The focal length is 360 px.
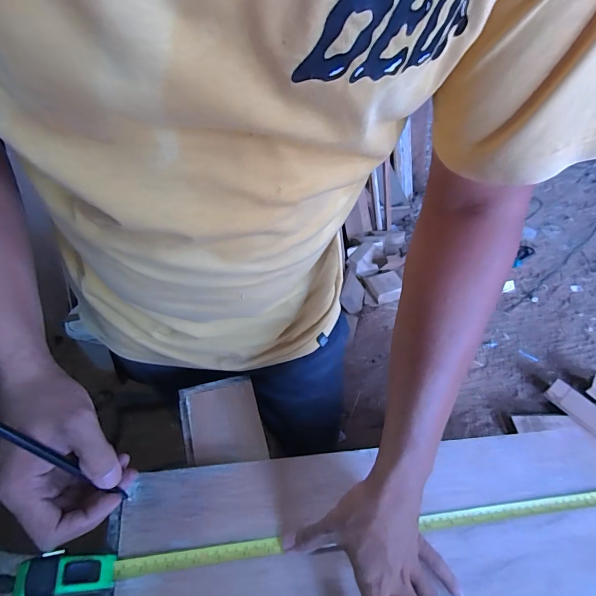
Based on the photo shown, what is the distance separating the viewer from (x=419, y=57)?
0.186 metres

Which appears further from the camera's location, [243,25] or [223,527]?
[223,527]

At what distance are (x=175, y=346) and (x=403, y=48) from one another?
0.363 metres

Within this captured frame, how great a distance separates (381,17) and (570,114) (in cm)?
13.6

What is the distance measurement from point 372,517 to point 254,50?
34.4 centimetres

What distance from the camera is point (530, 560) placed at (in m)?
0.391

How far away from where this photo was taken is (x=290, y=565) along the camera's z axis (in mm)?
353

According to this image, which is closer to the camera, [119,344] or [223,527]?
[223,527]

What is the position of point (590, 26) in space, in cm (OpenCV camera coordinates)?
(14.2, -13.1, 19.7)

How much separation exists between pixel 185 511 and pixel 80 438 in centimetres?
17.3

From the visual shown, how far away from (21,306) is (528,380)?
4.873 feet

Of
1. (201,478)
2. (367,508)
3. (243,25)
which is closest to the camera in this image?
(243,25)

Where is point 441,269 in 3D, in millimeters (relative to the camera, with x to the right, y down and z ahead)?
(119, -22, 315)

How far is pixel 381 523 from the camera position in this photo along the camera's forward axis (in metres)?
0.308

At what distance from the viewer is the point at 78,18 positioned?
15.0 centimetres

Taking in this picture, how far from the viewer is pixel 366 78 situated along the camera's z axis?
0.184 metres

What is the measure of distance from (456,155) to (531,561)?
1.424 feet

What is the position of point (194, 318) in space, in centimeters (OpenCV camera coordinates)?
(-10.3, 2.2, 35.1)

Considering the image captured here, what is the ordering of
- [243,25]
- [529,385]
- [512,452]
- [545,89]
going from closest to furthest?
[243,25] → [545,89] → [512,452] → [529,385]

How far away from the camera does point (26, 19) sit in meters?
0.148

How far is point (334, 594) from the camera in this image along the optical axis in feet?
1.127

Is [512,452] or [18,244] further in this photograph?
[512,452]

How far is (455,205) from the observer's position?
311 millimetres
